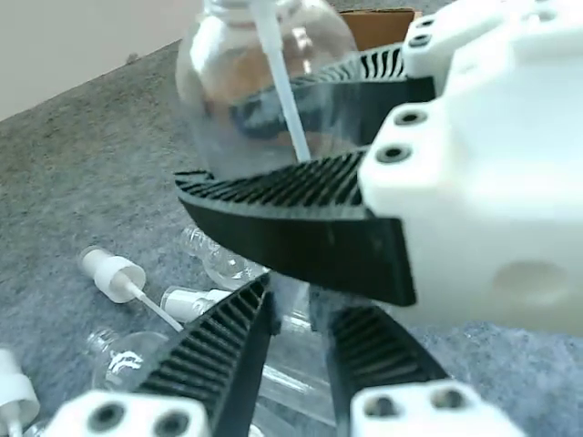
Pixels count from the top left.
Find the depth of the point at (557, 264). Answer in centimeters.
6.5cm
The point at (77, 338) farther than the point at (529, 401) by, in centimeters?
4.5cm
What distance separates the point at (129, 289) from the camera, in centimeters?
22.0cm
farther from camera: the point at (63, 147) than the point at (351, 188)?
yes
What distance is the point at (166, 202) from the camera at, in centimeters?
28.7cm
